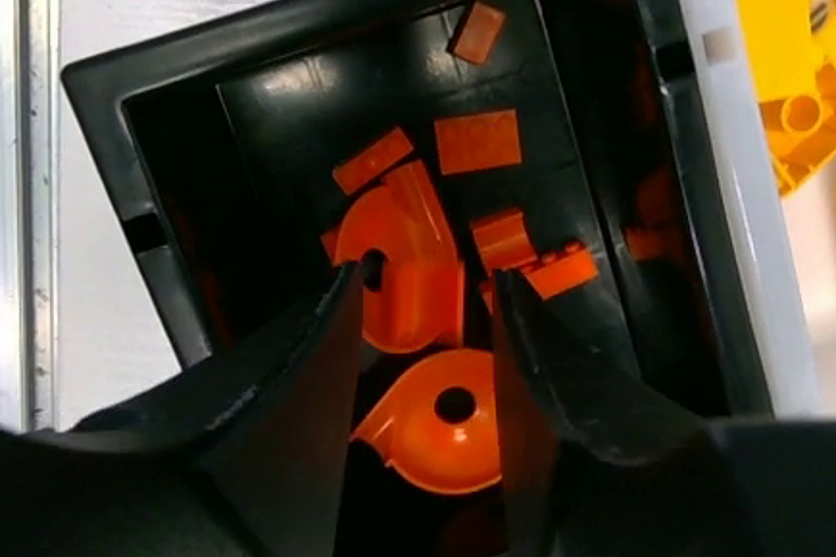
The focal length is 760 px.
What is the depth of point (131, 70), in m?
0.143
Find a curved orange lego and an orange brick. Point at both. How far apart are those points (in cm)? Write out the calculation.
Curved orange lego: pixel (429, 425), depth ≈ 23.1 cm
Orange brick: pixel (477, 141), depth ≈ 22.3 cm
Difference across the image ≈ 8.8 cm
Depth difference = 23.1 − 22.3 = 0.8 cm
Total distance = √(difference across the image² + depth difference²) = √(8.8² + 0.8²) = 8.8 cm
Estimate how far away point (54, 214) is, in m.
0.226
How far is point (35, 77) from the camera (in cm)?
22.3
